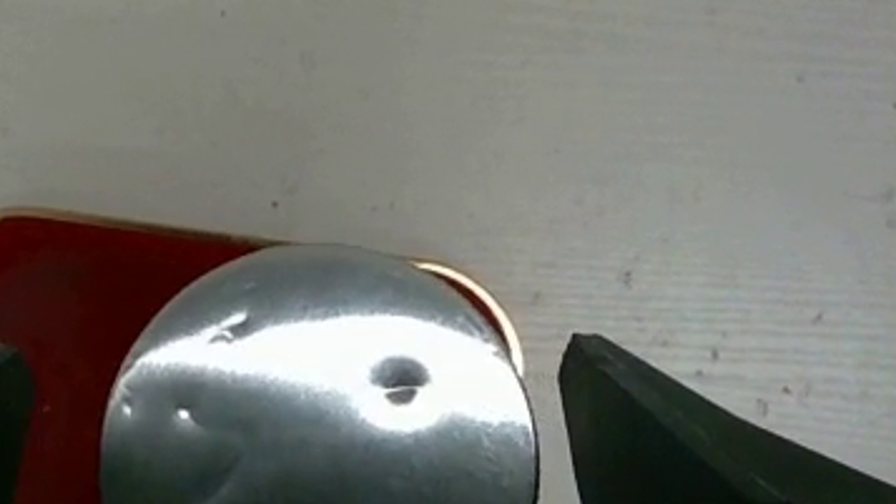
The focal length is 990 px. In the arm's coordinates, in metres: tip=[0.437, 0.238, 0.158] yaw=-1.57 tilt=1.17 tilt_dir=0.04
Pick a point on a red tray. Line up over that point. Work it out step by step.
Red tray: pixel (23, 284)
Going straight down, the gripper lands at: (292, 365)
Gap right in the image ≈ -0.095 m
Gap up in the image ≈ 0.047 m
Image right, in the arm's axes = (cos(yaw), sin(yaw)) = (cos(-1.57), sin(-1.57)) = (0.001, -1.000)
Image up, in the arm's axes = (-sin(yaw), cos(yaw)) = (1.000, 0.001)
Move = gap right · image right + gap up · image up = -0.095 · (0.001, -1.000) + 0.047 · (1.000, 0.001) = (0.047, 0.095) m
New position = tip + move = (0.437, 0.238) + (0.047, 0.095) = (0.484, 0.333) m
Length of the move = √(0.047² + 0.095²) = 0.106 m
Already lined up (within 0.02 m)? 0.106 ≥ 0.02, so no
